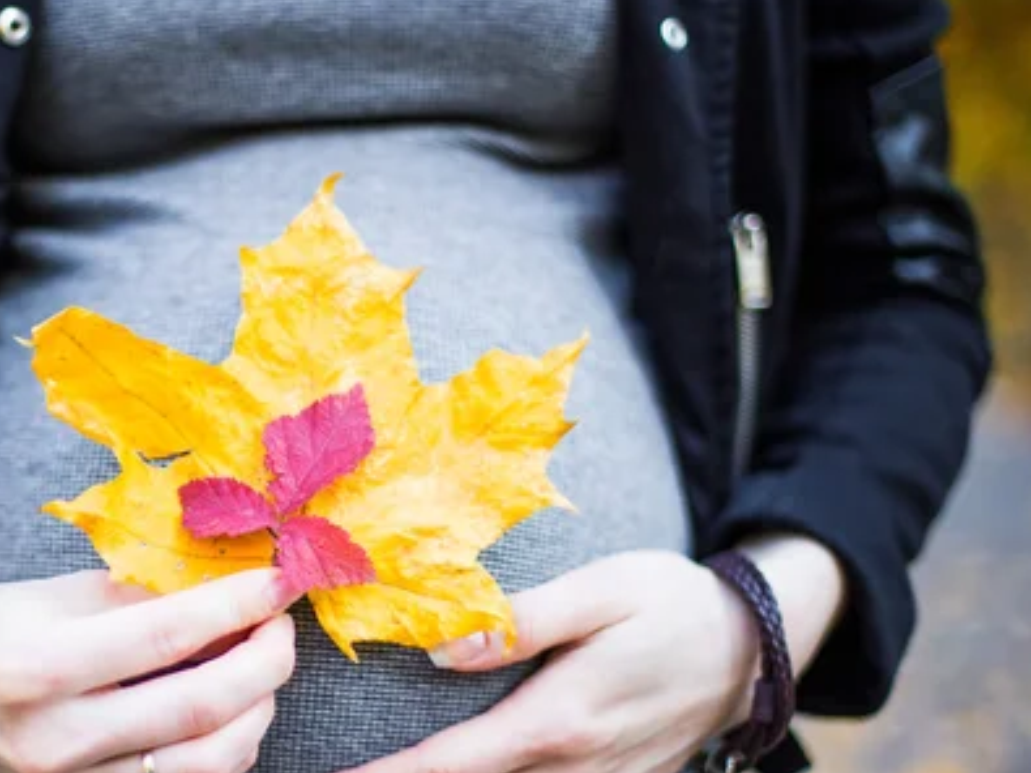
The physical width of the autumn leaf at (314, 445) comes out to 0.145 m.
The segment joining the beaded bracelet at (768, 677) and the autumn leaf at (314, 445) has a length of 0.168 m.
